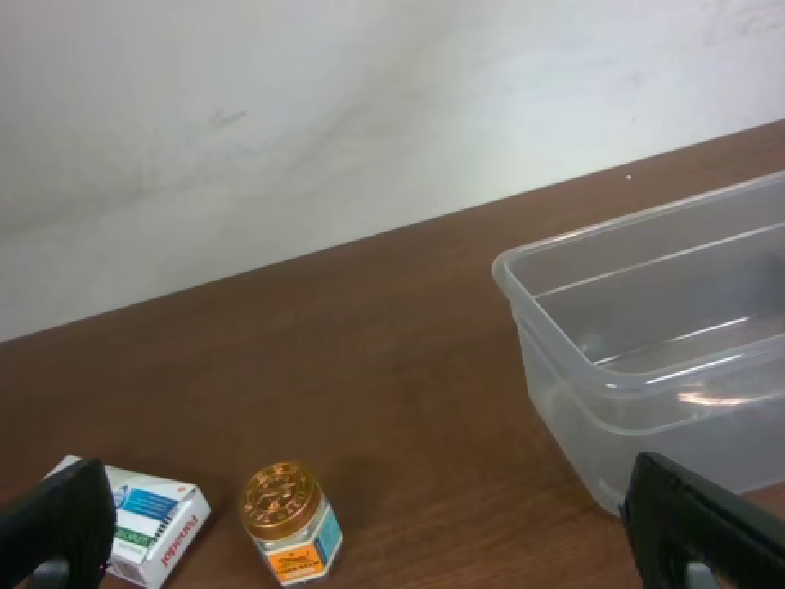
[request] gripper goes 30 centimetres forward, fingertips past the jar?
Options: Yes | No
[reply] Yes
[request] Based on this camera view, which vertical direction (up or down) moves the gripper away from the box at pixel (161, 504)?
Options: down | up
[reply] up
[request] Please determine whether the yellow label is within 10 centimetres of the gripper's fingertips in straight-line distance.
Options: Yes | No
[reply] No
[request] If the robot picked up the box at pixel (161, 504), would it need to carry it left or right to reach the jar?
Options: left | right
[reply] right
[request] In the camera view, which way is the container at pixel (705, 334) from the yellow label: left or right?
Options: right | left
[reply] right
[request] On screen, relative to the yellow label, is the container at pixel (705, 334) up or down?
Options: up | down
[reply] up
